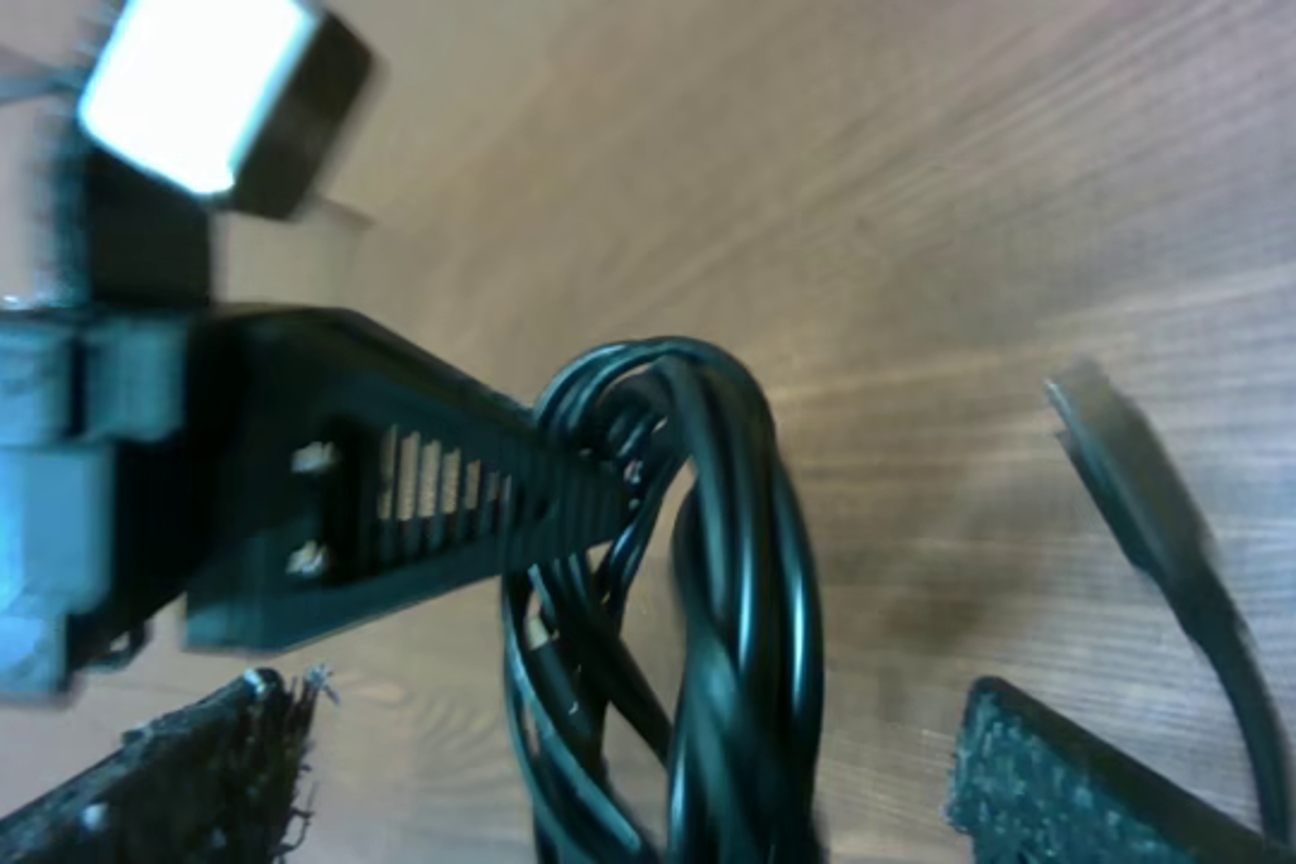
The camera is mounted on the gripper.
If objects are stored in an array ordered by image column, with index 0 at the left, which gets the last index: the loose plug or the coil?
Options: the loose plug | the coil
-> the loose plug
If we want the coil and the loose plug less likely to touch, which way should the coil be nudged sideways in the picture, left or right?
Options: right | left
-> left
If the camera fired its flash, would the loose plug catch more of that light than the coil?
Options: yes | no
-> no
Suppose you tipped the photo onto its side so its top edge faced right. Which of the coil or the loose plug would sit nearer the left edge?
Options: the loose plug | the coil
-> the coil
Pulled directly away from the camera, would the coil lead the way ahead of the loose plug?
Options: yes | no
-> no
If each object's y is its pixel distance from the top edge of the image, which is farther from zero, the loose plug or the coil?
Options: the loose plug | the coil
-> the coil
